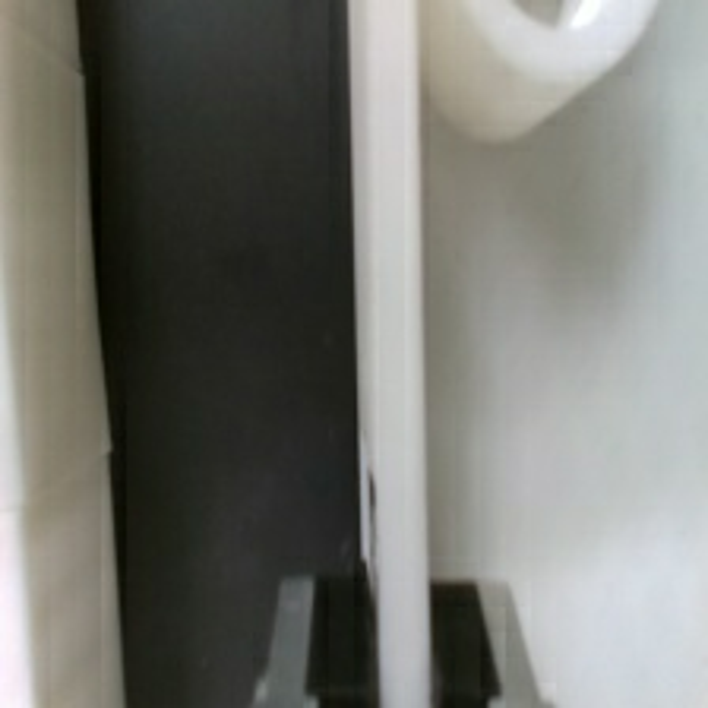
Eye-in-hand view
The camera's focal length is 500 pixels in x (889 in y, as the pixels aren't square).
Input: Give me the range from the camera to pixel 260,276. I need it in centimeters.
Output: 11.8
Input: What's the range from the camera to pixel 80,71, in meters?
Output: 0.118
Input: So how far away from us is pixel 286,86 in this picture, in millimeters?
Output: 116
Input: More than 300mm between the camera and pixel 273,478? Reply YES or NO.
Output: NO
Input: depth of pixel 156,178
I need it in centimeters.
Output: 11.9
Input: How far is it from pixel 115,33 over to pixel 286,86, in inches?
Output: 1.6
